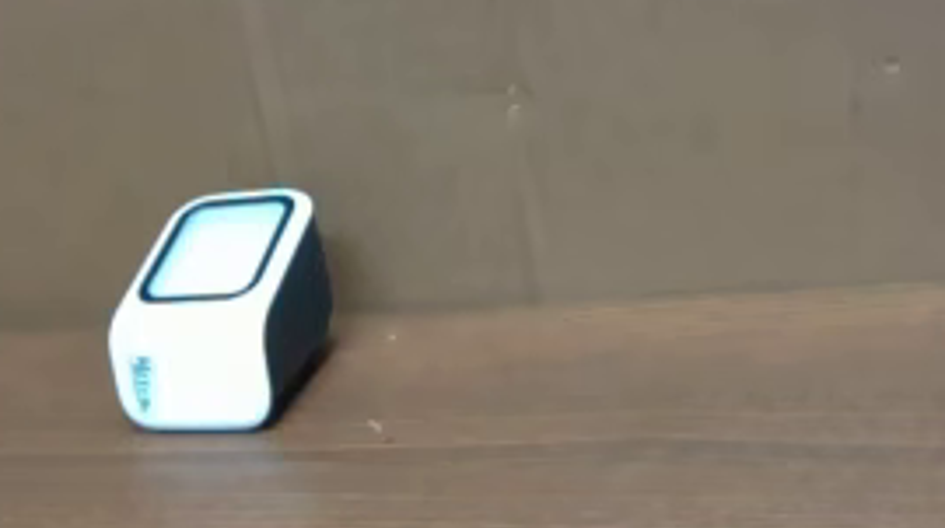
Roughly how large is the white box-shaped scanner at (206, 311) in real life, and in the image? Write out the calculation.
Physical span: about 11.4 cm
Edge pixels: (117, 311), (330, 311)
Span in the image = 330 - 117 = 213 px
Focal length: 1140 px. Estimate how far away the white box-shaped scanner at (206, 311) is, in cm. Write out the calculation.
Distance = focal length * physical span / span in the image = 1140 * 11.4 / 213 = 61.0 cm
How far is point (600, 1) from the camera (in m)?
0.573
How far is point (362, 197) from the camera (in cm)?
66.4
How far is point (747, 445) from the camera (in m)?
0.477
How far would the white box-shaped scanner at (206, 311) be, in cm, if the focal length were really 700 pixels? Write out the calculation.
Distance = focal length * physical span / span in the image = 700 * 11.4 / 213 = 37.5 cm
